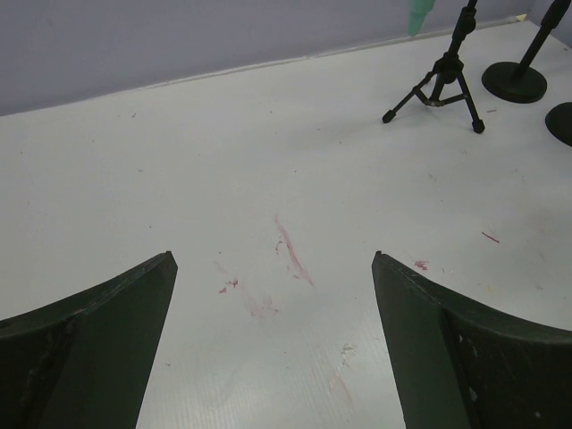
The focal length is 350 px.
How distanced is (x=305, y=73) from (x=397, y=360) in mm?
631

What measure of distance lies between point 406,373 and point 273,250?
13.25 inches

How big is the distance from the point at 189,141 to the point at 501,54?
652 millimetres

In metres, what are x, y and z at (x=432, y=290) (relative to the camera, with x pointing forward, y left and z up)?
(0.100, -0.041, -0.021)

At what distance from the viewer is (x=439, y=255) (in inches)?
17.27

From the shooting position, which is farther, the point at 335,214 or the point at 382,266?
the point at 335,214

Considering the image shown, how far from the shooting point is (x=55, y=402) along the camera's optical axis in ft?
0.241

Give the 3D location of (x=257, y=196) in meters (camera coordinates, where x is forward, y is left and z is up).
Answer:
(0.491, 0.043, 0.031)

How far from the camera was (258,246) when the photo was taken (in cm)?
44.5

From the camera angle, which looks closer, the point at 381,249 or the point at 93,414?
the point at 93,414

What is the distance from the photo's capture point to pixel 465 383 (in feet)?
0.243

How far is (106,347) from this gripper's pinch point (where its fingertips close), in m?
0.072

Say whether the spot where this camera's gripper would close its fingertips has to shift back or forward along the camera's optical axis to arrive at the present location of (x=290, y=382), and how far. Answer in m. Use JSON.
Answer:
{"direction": "forward", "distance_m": 0.205}

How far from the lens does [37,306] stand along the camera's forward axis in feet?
1.300

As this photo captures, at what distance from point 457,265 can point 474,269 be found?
2.0cm

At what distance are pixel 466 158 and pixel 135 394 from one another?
1.823 feet

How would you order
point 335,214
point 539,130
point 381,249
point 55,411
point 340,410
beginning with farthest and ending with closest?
point 539,130 → point 335,214 → point 381,249 → point 340,410 → point 55,411

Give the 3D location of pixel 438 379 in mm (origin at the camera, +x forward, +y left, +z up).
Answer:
(87, -38, -40)

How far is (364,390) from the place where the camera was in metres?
0.349

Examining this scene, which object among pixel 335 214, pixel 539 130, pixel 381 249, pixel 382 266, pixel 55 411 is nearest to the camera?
pixel 55 411

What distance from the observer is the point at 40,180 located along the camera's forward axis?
50.4 cm

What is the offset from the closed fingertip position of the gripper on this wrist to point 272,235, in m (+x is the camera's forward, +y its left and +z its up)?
(0.304, 0.015, -0.003)

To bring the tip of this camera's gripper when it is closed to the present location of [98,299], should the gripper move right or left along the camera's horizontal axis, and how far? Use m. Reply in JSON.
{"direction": "left", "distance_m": 0.045}

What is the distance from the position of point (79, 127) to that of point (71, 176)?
11.1 cm

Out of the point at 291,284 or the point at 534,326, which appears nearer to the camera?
the point at 534,326

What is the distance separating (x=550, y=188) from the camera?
503 millimetres

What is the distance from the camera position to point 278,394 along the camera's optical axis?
1.137 ft
